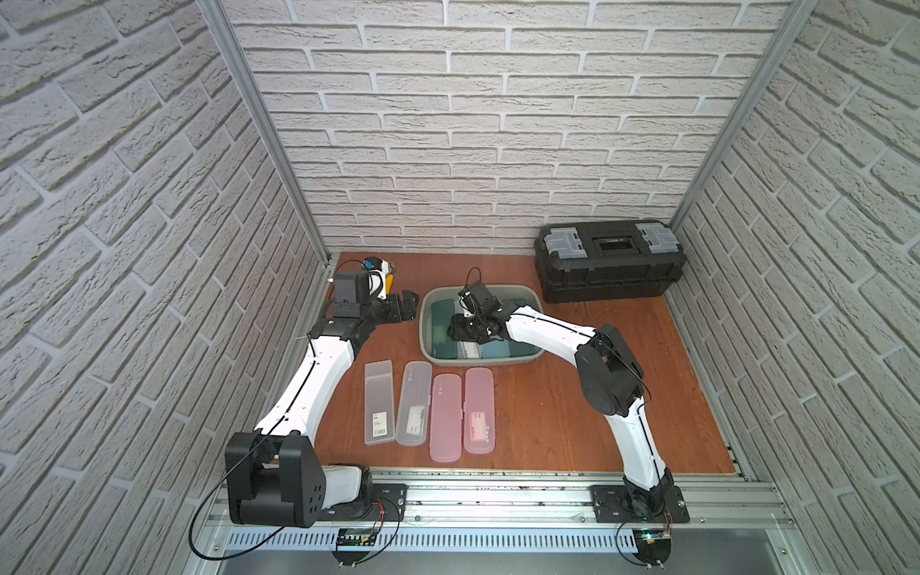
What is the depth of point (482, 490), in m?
0.789
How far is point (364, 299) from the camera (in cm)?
65.8
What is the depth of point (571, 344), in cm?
58.6
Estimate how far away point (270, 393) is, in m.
0.963
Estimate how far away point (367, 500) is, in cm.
68.0
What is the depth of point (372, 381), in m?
0.916
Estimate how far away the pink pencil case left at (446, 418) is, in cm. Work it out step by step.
Edge pixels: (446, 373), (446, 463)
Actual size ≈ 22.0 cm
Size in the image = 463 − 373 = 90 px
Focal length ≈ 350 px
Distance from the camera = focal length × actual size ÷ size in the image = 350 × 22.0 ÷ 90 = 85.6 cm
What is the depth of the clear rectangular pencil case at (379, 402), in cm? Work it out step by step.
Edge pixels: (379, 361), (379, 443)
Actual size ≈ 21.0 cm
Size in the image = 443 − 361 = 82 px
Distance from the camera = focal length × actual size ÷ size in the image = 350 × 21.0 ÷ 82 = 89.6 cm
